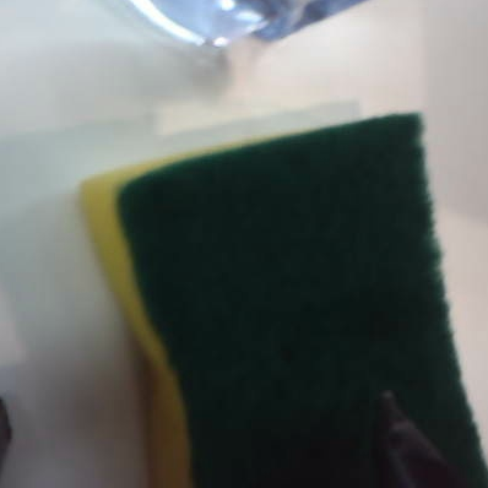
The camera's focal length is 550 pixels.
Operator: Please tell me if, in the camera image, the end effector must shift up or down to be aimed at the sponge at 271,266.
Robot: up
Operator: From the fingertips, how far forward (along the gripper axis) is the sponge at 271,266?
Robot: about 18 mm
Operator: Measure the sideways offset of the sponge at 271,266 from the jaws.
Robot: right: 14 mm
